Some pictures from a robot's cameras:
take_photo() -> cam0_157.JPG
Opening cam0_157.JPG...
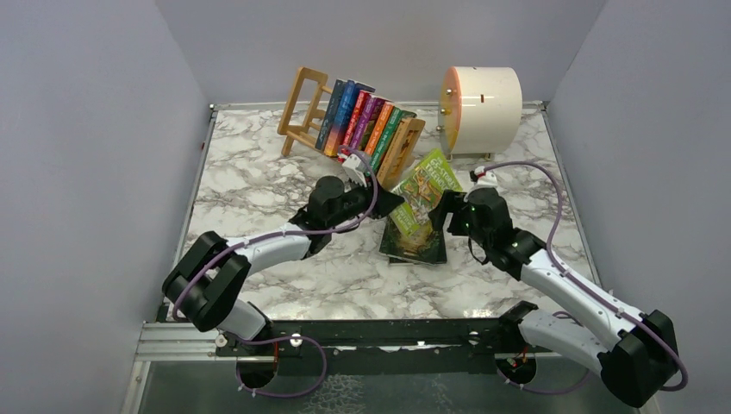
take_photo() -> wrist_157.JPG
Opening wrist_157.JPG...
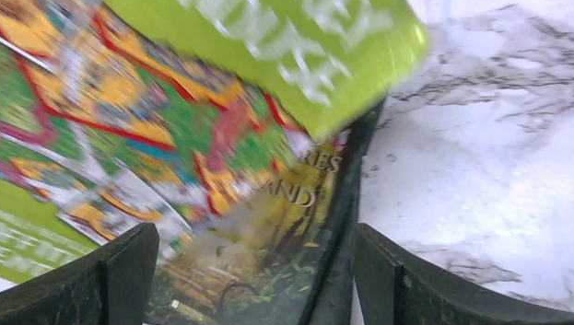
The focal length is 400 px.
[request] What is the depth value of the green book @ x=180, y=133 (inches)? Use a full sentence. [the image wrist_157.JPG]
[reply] The distance from the camera to the green book @ x=180, y=133 is 5.5 inches.
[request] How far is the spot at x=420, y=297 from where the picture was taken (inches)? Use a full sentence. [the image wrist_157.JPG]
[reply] Looking through the camera, the spot at x=420, y=297 is about 3.2 inches away.
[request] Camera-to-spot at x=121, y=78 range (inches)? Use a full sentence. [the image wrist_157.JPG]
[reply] The spot at x=121, y=78 appears at a camera distance of 4.9 inches.
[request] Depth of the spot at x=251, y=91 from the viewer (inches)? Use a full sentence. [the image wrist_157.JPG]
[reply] The estimated depth of the spot at x=251, y=91 from the camera is 5.3 inches.
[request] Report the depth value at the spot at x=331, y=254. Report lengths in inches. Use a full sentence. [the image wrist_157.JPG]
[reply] Seen from the camera, the spot at x=331, y=254 lies at a depth of 9.6 inches.
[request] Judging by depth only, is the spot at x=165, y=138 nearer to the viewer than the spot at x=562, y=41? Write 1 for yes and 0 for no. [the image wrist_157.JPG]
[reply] 1
